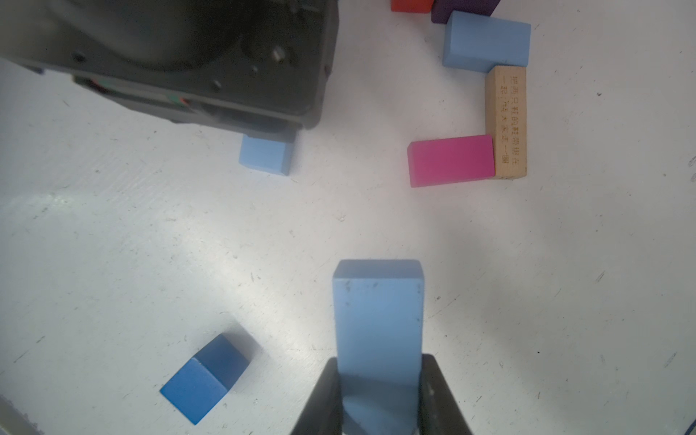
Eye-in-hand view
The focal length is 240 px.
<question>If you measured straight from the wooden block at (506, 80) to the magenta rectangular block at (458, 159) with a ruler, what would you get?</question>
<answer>6.4 centimeters</answer>
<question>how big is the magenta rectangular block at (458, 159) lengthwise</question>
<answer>5.9 centimeters</answer>
